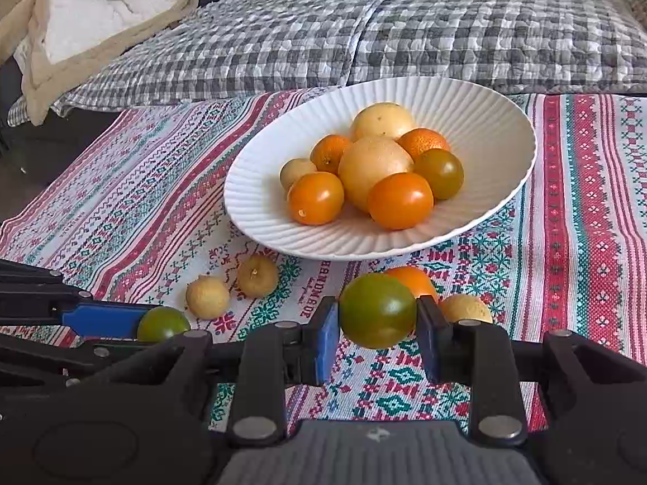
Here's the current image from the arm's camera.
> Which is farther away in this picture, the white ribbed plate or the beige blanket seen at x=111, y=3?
The beige blanket.
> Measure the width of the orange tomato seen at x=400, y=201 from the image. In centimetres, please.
3.6cm.
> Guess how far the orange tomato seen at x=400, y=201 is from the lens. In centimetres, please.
22.3cm.
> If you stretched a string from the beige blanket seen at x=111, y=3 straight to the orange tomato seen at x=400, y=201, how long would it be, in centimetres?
134.7cm.
